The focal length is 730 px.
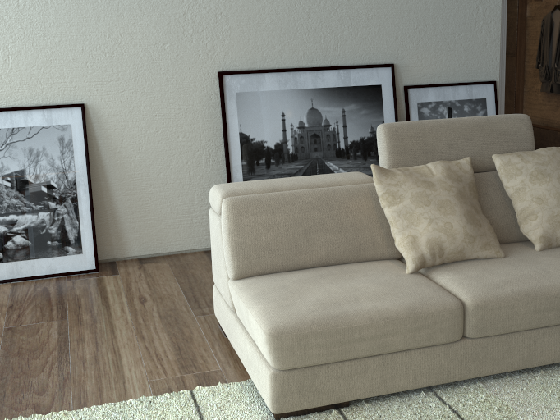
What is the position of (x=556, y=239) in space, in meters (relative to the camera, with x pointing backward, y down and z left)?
(-3.23, 0.13, -1.22)

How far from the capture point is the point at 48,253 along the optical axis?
4.25 m

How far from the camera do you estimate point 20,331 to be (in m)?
3.51

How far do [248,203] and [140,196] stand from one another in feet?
5.28

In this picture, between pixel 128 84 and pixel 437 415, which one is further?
pixel 128 84

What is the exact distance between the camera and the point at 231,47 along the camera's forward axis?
14.6ft

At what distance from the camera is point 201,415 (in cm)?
266

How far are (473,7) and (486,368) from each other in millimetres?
2901

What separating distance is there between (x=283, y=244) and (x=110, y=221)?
179cm

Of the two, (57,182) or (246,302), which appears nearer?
(246,302)

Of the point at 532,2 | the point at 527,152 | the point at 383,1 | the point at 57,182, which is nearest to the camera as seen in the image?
the point at 527,152

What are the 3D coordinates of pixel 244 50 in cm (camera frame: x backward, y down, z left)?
(-448, -99, 22)

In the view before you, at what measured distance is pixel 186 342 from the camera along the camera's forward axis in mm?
3332

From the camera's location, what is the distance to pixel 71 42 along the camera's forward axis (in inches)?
165

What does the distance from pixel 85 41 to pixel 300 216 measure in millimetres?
1935

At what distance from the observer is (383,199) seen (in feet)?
10.1

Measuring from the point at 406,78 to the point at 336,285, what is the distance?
2381 mm

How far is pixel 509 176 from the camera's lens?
10.8ft

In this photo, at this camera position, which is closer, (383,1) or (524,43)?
(383,1)

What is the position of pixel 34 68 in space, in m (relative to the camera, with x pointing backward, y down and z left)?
(-4.15, -0.81, 1.41)

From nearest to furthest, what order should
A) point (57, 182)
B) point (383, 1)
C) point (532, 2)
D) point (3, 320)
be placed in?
point (3, 320) → point (57, 182) → point (383, 1) → point (532, 2)

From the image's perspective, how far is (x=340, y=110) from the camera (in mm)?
4686

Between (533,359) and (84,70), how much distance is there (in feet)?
9.50
